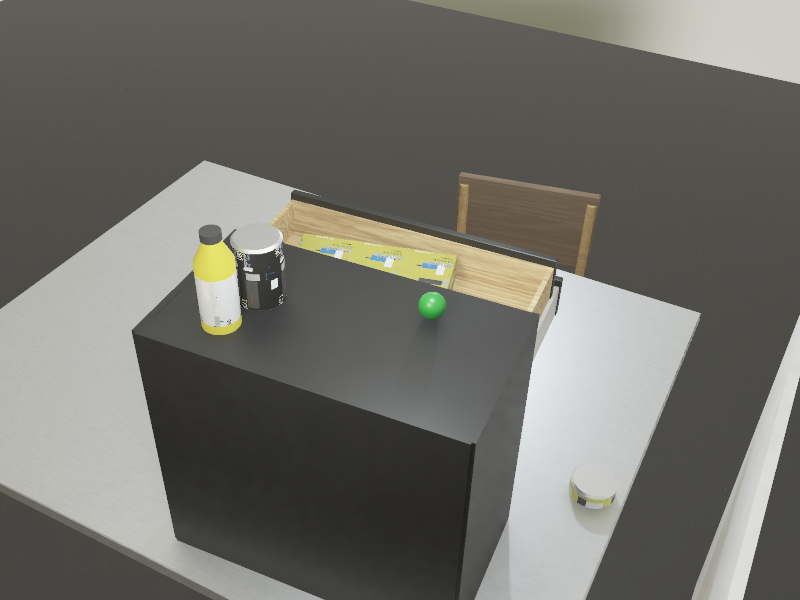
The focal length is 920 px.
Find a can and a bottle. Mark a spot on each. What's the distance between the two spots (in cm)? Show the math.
Can: pixel (259, 266), depth: about 127.9 cm
Bottle: pixel (216, 283), depth: about 123.5 cm
Difference across the image: about 5.7 cm
Depth difference = 127.9 - 123.5 = 4.4 cm
Distance = sqrt(difference across the image^2 + depth difference^2) = sqrt(5.7^2 + 4.4^2) = 7.2 cm
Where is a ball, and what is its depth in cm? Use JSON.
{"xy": [432, 305], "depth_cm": 130.3}
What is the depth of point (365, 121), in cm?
477.1
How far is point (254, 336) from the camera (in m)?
1.29
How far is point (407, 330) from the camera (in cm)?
130.9
